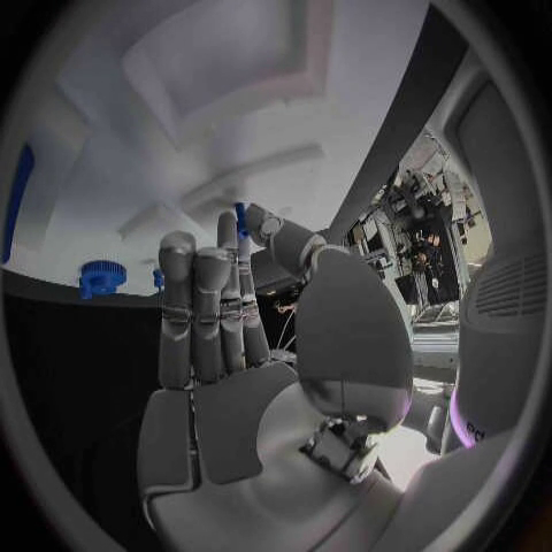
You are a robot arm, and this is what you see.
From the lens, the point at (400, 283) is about 89 inches away.
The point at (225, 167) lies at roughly 4 inches from the camera.
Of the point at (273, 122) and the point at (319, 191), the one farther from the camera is the point at (319, 191).
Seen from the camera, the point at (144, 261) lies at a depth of 6 inches.
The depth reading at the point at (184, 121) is 2 inches.
